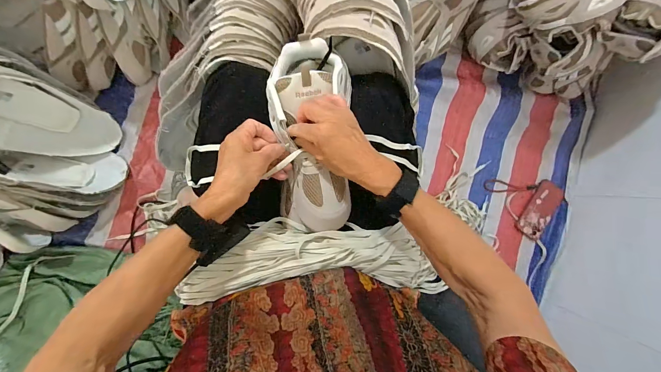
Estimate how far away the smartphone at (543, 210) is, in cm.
80.3
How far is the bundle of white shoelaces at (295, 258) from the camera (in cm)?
41.2
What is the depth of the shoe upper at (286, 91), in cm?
41.3
